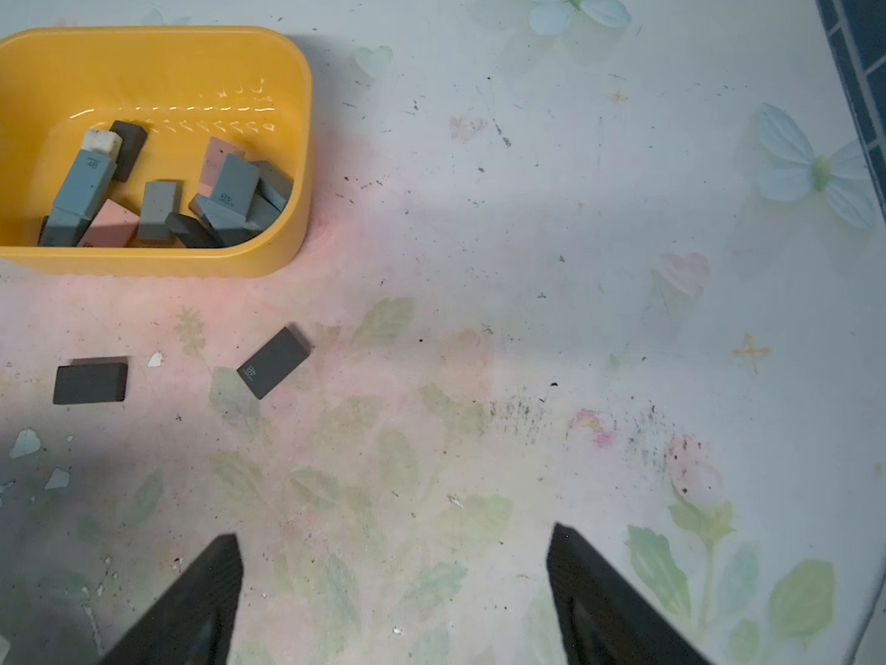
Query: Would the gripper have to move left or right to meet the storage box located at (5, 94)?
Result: Left
